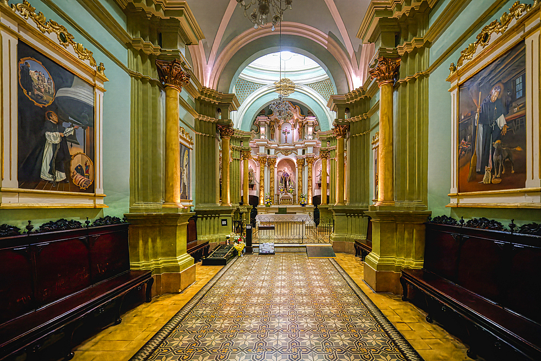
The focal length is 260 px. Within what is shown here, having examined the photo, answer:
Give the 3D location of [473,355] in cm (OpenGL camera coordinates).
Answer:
(226, -195, -294)

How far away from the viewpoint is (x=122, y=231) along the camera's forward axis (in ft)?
15.4

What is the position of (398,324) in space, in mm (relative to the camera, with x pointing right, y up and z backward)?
(1826, -2057, -3768)

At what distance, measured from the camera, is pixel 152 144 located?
17.4 feet

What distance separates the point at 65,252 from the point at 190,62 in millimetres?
7225

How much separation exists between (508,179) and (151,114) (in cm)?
582

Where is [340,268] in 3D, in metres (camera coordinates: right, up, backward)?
(1.85, -2.34, -7.04)

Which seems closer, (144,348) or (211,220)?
(144,348)

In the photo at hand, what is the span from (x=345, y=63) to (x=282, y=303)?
8992 mm

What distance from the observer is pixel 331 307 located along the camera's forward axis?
449cm

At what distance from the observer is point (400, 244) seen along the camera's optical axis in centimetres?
518

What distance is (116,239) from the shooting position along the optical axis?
14.8 feet

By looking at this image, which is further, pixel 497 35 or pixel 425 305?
pixel 425 305

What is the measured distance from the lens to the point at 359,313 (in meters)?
4.23

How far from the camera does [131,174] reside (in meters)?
5.07

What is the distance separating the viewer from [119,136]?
4.81m

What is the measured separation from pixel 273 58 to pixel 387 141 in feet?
46.8

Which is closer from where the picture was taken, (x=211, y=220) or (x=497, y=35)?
(x=497, y=35)

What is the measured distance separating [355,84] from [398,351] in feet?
29.5

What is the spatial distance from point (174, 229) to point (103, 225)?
1.27m

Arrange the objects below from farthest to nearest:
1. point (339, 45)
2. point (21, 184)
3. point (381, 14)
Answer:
point (339, 45) → point (381, 14) → point (21, 184)

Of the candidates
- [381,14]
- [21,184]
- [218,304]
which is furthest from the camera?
[381,14]

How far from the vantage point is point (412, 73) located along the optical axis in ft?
17.5
